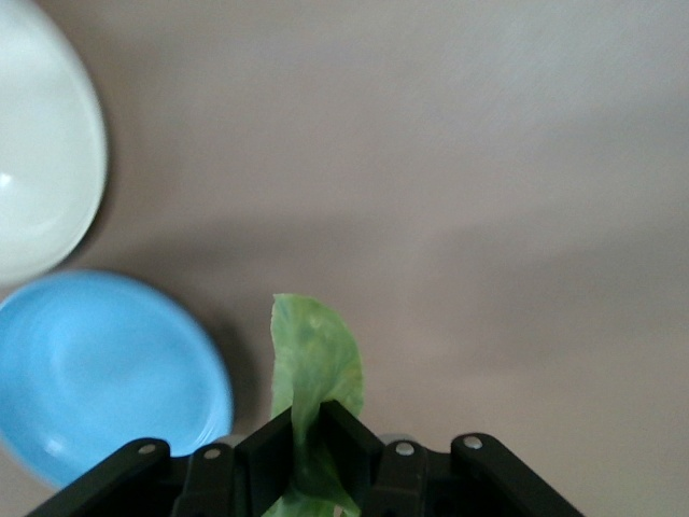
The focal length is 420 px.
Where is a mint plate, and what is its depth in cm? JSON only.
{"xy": [38, 194], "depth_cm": 28.7}
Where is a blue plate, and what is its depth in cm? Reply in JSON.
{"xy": [98, 377], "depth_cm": 33.1}
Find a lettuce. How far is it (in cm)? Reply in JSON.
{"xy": [314, 361], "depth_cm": 14.1}
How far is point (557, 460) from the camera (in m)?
0.32
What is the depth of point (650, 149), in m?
0.26
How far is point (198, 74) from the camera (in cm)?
26.3
